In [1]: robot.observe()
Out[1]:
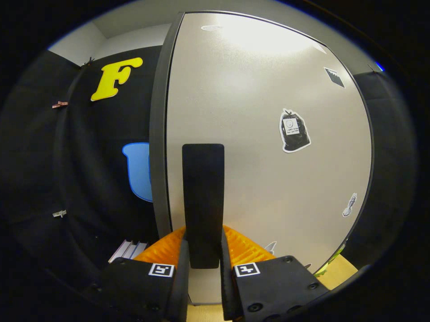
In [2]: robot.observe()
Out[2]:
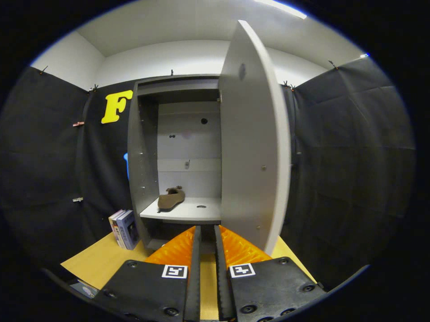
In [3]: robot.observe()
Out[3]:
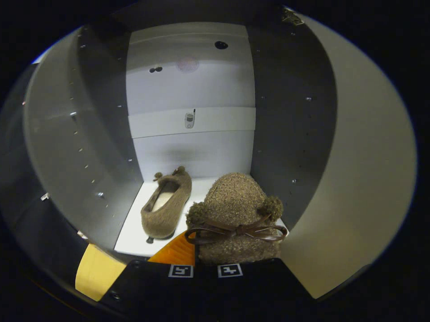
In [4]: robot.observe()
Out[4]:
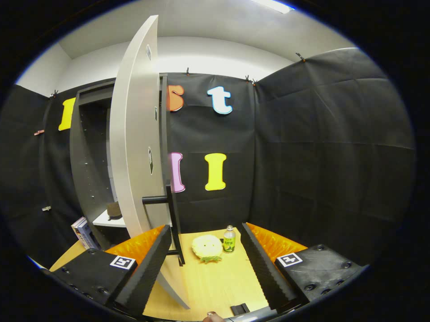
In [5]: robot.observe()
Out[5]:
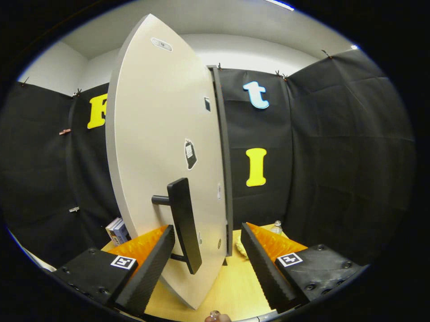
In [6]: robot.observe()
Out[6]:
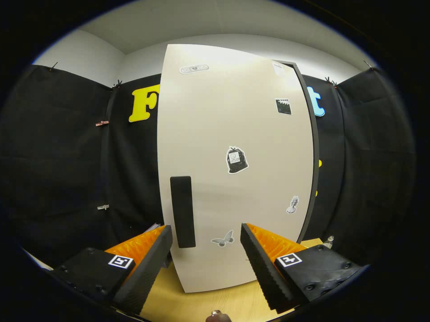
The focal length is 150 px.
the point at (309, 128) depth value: 11.6 in
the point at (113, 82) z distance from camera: 34.8 in
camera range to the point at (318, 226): 33.1 in
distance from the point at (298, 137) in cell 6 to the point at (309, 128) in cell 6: 1.9 in
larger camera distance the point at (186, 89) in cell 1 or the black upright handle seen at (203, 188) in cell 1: The point at (186, 89) in cell 1
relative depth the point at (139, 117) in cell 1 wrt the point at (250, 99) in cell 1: 16.4 in
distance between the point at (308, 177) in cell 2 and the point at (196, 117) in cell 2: 36.8 in
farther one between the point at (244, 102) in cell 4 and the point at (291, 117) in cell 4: The point at (244, 102) in cell 4
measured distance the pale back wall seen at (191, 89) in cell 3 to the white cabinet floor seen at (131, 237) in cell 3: 16.1 in
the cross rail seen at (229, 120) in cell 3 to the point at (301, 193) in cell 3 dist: 10.6 in
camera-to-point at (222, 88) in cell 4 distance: 41.7 in
